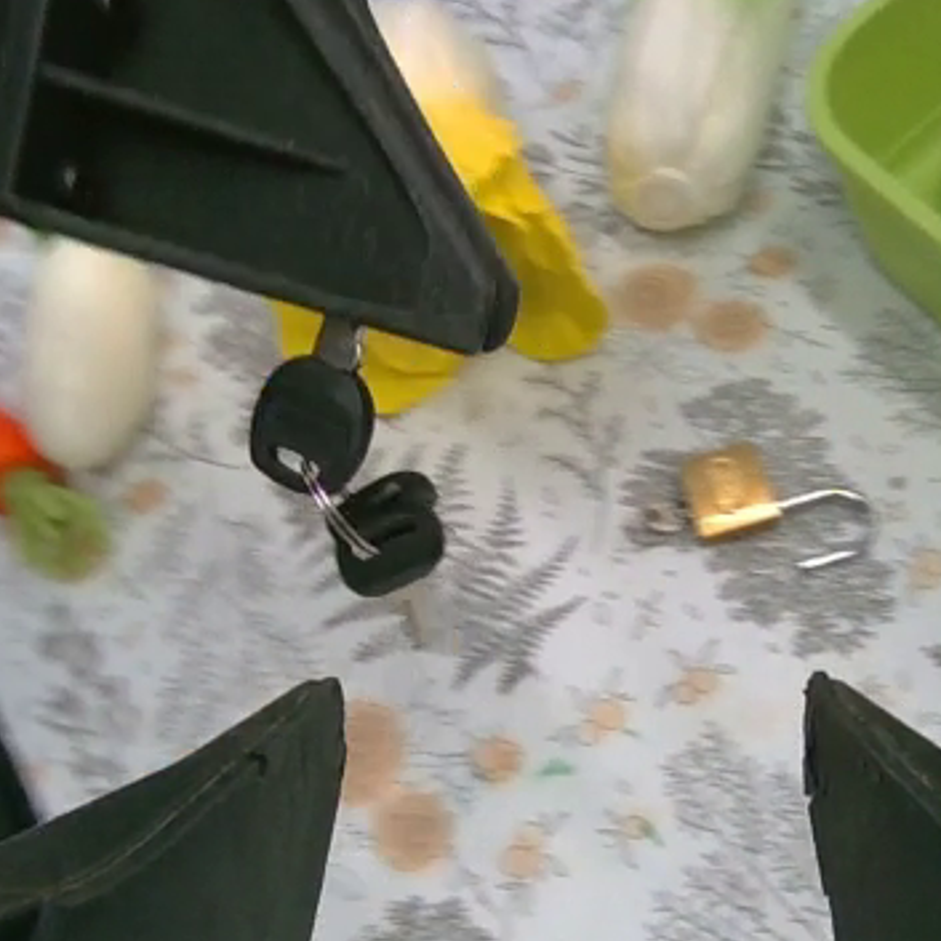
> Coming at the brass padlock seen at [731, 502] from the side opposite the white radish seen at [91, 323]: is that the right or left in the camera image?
Right
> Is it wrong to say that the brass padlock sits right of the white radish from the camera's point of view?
No
